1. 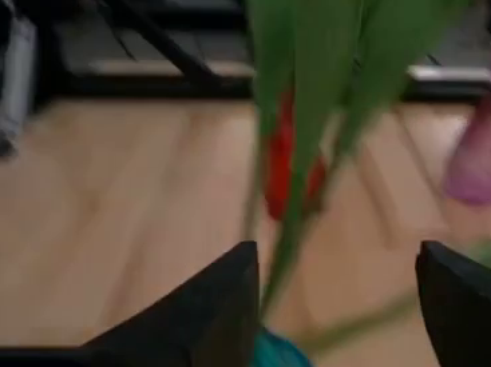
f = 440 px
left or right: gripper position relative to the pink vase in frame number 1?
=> Left.
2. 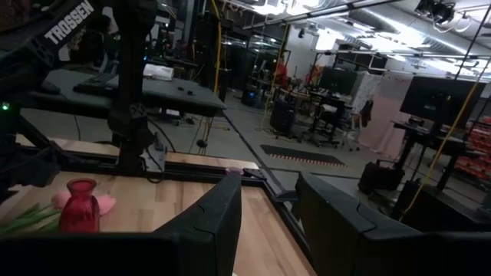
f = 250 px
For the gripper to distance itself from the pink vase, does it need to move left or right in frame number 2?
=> Right.
